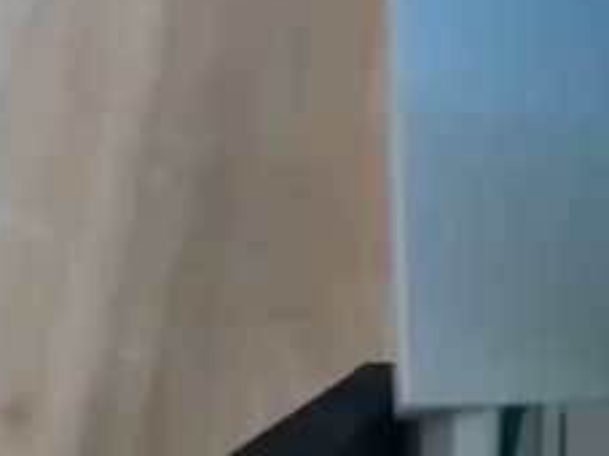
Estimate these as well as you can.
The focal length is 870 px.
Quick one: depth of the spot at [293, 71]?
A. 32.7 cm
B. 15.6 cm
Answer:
B
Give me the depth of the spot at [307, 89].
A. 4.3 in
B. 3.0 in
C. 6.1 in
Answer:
C
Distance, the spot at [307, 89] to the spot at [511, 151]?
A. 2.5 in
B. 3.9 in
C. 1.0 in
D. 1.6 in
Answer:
A
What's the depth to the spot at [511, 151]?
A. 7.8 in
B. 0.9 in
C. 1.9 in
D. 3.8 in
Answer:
D
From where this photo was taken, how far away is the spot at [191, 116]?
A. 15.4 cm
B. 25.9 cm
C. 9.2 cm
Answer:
A
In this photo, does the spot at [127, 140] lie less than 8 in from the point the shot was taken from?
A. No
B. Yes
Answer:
B
